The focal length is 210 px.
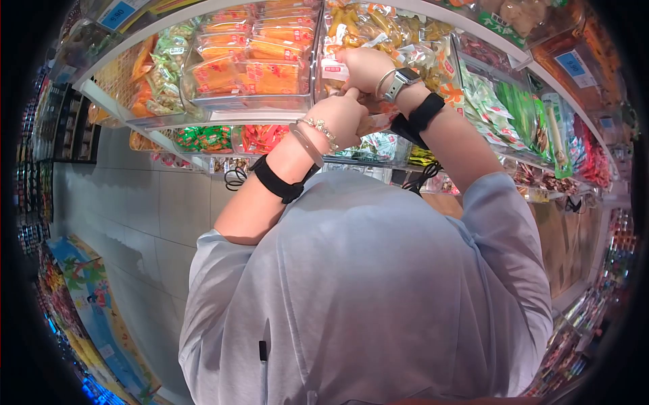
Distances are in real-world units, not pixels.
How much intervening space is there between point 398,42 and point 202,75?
34.7 cm

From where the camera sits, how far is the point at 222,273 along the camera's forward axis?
19.8 centimetres

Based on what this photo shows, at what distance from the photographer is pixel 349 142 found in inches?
10.25

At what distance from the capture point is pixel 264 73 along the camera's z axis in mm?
276

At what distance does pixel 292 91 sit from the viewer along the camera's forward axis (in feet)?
1.01

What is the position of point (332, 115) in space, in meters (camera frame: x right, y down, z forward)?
(0.001, -0.088, 0.235)

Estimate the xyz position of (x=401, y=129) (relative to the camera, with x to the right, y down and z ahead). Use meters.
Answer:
(0.105, -0.089, 0.288)

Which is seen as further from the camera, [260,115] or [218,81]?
[260,115]

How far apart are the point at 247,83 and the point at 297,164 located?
0.19m

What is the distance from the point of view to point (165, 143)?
534mm

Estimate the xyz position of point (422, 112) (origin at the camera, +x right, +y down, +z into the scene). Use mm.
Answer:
(116, -98, 234)

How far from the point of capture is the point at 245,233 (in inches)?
9.65

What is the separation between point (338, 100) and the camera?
25.2cm

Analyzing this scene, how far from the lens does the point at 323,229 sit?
20.7cm

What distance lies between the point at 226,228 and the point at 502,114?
598mm

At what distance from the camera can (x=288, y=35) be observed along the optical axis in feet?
0.90

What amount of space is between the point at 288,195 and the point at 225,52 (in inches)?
10.77

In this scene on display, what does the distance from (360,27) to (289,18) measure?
4.99 inches

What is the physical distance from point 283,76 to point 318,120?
0.12 m
